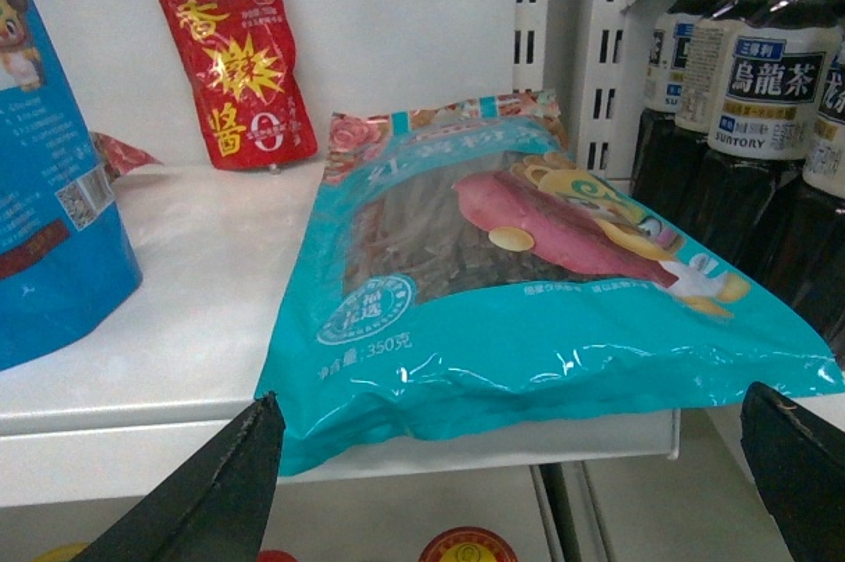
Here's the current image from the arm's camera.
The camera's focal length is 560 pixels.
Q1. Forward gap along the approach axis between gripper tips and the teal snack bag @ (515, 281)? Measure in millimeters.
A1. 120mm

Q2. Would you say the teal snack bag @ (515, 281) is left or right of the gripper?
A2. Right

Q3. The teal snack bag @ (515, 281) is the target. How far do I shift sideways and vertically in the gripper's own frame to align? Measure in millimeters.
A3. 15mm to the right, then 38mm down

